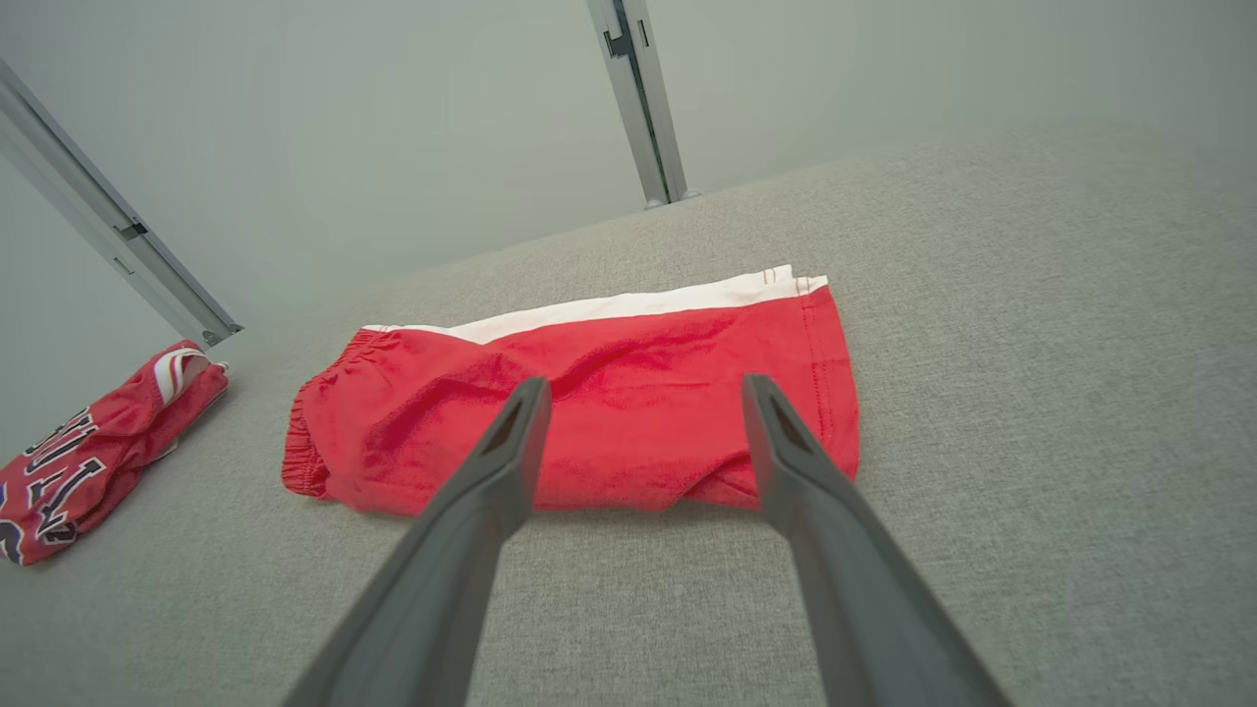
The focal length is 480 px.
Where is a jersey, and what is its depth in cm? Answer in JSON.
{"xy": [89, 452], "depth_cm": 34.5}
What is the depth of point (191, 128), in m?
0.814
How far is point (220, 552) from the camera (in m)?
0.288
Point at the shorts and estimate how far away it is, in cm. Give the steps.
Pixel: (628, 343)
Edges: (284, 458), (853, 375)
Span in the image = √((853 − 284)² + (458 − 375)²) = 575 px
Real span ≈ 31.8 cm
Distance = focal length × real span / span in the image = 480 × 31.8 / 575 = 26.5 cm
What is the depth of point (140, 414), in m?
0.370
